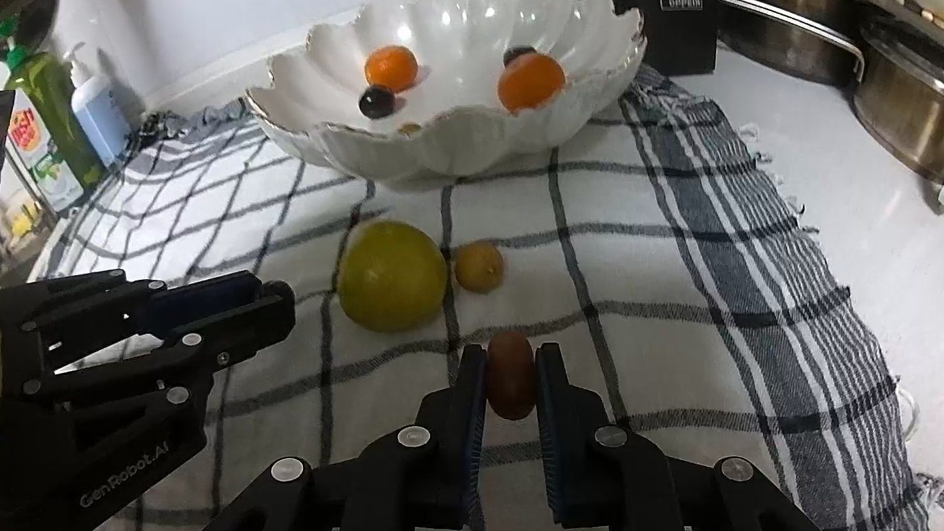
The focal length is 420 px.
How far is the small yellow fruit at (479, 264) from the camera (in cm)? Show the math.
Actual size ≈ 2.3 cm
Edge pixels: (479, 241), (479, 292)
Apparent size = 292 - 241 = 51 px
Depth = focal length · actual size / apparent size = 420 · 2.3 / 51 = 18.9 cm
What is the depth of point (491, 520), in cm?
12.3
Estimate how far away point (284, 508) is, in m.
0.055
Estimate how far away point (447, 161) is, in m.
0.204
